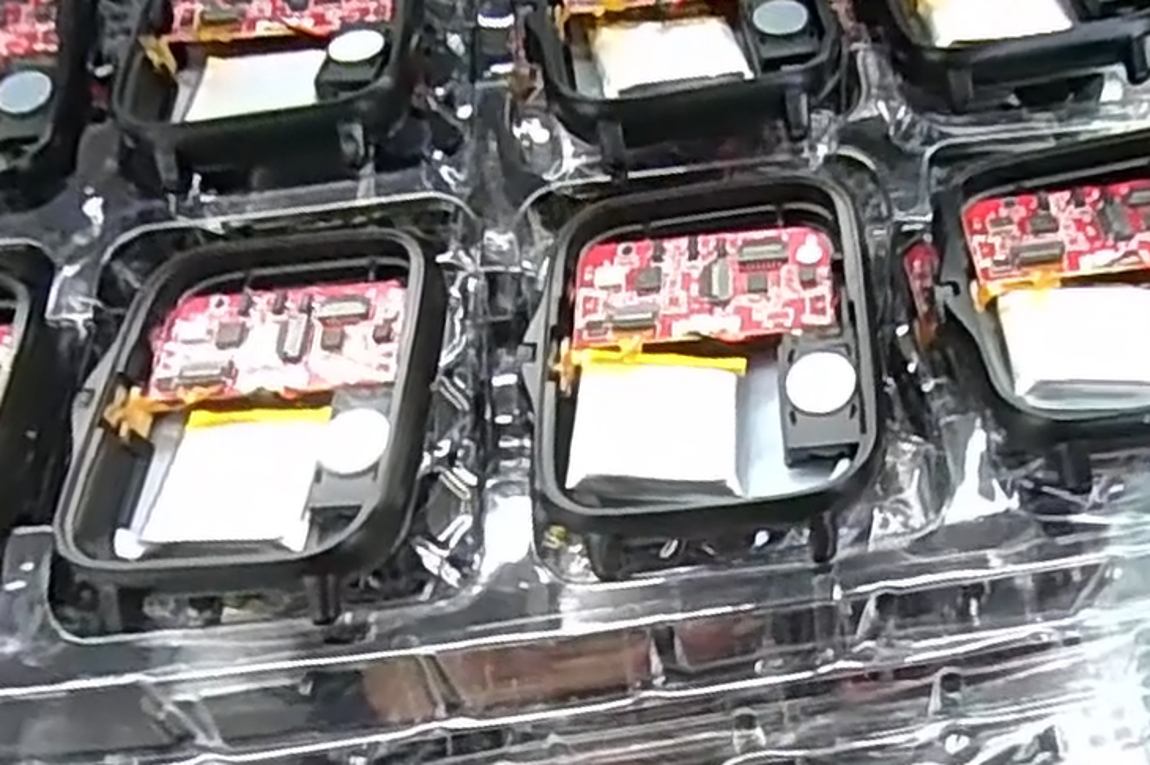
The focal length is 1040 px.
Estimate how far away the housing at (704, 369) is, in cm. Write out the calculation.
Endpoints: (813, 173), (816, 562)
Real span ≈ 4.4 cm
Span in pixels = √((816 - 813)² + (562 - 173)²) = 389 px
Depth = focal length · real span / span in pixels = 1040 · 4.4 / 389 = 11.8 cm
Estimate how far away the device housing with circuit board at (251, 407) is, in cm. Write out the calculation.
Endpoints: (323, 229), (323, 624)
Real span ≈ 4.5 cm
Span in pixels = 624 - 229 = 395 px
Depth = focal length · real span / span in pixels = 1040 · 4.5 / 395 = 11.8 cm
